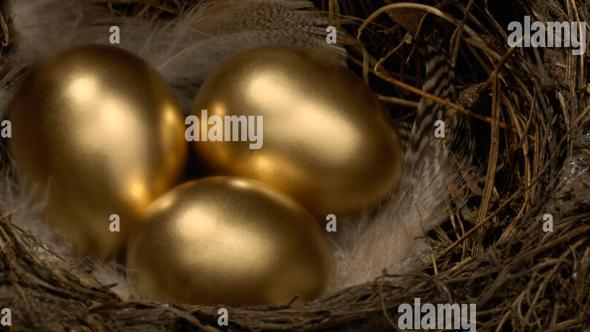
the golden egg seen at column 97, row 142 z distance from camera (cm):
18.5
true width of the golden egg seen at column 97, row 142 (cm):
2.3
